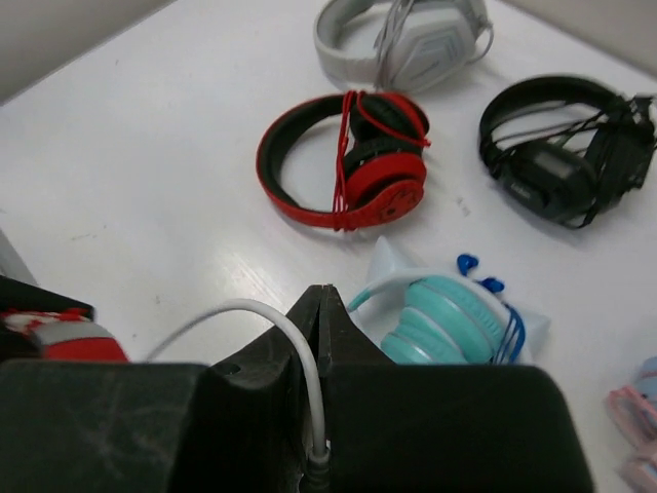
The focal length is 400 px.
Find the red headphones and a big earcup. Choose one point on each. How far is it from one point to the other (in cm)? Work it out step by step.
Red headphones: pixel (382, 174), depth ~ 36.8 cm
Big earcup: pixel (395, 112), depth ~ 39.0 cm
Offset in the image plane ~ 6.6 cm
Depth offset = 39.0 - 36.8 = 2.2 cm
Total distance = sqrt(offset in the image plane**2 + depth offset**2) = sqrt(6.6**2 + 2.2**2) = 7.0 cm
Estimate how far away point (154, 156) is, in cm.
49.1
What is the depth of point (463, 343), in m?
0.311
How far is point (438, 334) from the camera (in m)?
0.312
